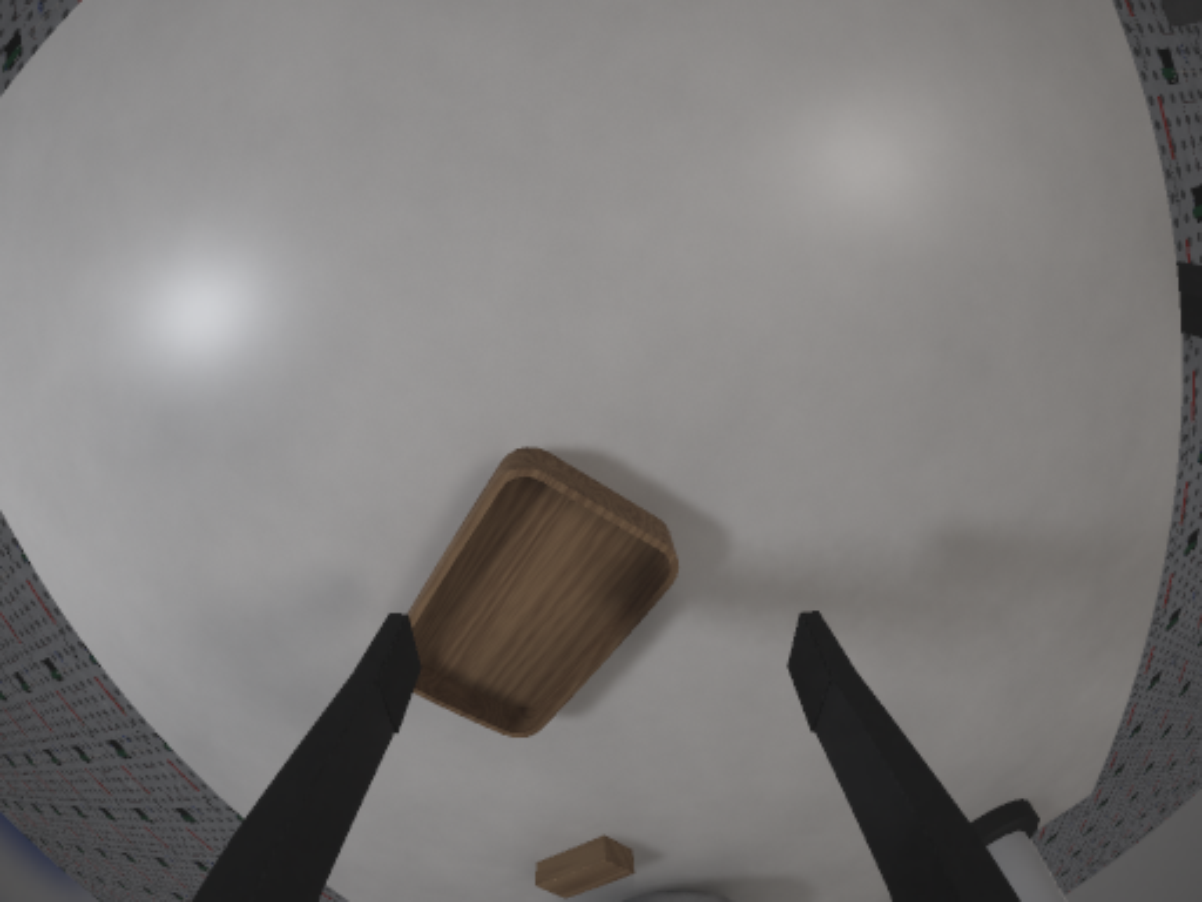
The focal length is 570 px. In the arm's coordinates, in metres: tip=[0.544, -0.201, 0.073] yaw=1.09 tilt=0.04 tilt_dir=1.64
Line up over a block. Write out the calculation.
Block: at (585, 867)
Where the gripper would land: (598, 551)
Error right in the picture ≈ -0.009 m
Error up in the picture ≈ -0.188 m
Picture right, in the arm's axes = (cos(yaw), sin(yaw)) = (cos(1.09), sin(1.09)) = (0.462, 0.887)
Picture up, in the arm's axes = (-sin(yaw), cos(yaw)) = (-0.887, 0.462)
Move = error right · picture right + error up · picture up = -0.009 · (0.462, 0.887) + (-0.188) · (-0.887, 0.462) = (0.163, -0.095) m
Goal = tip + move = (0.544, -0.201) + (0.163, -0.095) = (0.707, -0.296) m
Distance to move = √(0.163² + (-0.095)²) = 0.189 m
Already lined up (within 0.02 m)? 0.189 ≥ 0.02, so no
